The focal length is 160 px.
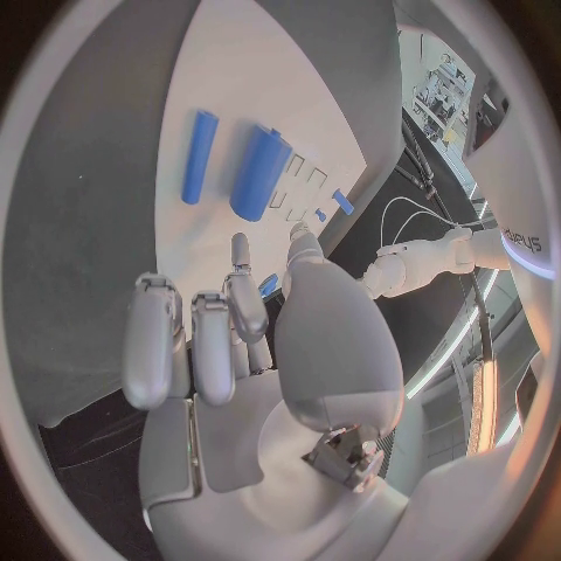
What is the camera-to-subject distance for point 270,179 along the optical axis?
0.368 feet

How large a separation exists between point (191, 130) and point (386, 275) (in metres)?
0.42

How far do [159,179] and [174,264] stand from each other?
0.08m

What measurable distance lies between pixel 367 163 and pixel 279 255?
274mm

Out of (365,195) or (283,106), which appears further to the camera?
(365,195)

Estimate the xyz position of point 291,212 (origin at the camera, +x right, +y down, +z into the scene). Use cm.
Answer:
(2.2, -7.0, 19.5)

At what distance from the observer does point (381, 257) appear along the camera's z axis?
0.36m

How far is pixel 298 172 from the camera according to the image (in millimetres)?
153

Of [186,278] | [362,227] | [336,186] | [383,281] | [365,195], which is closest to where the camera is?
[186,278]

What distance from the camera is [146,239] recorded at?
10.4cm

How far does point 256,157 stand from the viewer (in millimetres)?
101

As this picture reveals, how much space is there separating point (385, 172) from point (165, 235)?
2.238ft

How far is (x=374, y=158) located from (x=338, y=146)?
214 mm

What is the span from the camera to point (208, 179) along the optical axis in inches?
4.26

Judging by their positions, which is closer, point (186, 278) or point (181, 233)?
point (181, 233)

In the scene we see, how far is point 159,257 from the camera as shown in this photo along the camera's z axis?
0.400 feet

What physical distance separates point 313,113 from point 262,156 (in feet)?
0.27

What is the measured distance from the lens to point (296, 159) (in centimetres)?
13.9

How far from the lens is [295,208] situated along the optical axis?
195 mm

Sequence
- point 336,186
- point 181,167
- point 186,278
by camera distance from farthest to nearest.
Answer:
point 336,186
point 186,278
point 181,167

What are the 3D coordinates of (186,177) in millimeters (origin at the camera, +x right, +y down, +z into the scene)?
(-57, -53, 85)

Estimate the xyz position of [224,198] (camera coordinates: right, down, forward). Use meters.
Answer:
(-0.045, -0.060, 0.133)
